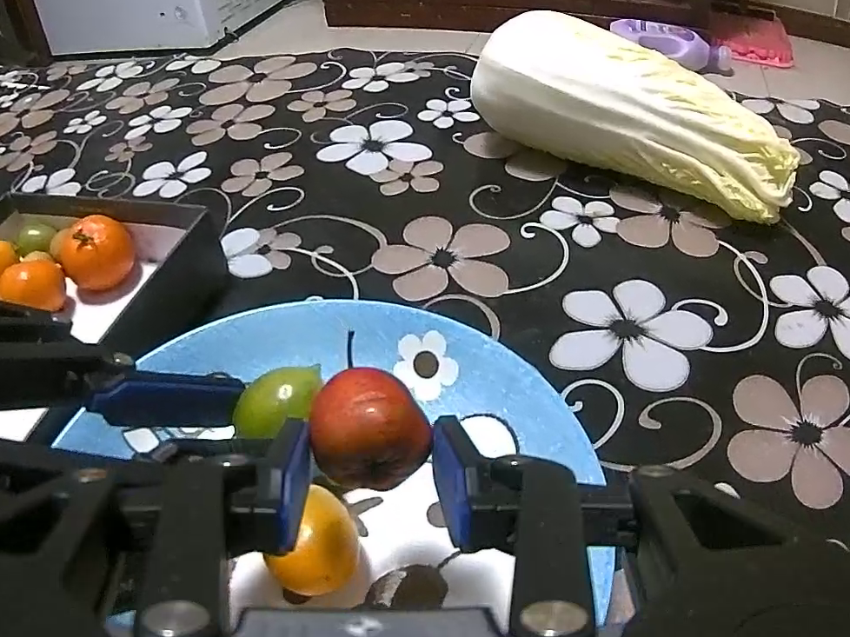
(1) Which half of the photo should I crop off to remove the green fruit located at 276,398, right or left?
Solution: Left
(2) If the two objects were actually the same size, which would look smaller in the image, the green fruit located at 276,398 or the red fruit located at 368,429?
Solution: The green fruit
(3) If the photo were flipped horizontally, which side would the green fruit located at 276,398 be on, right or left?
Solution: Right
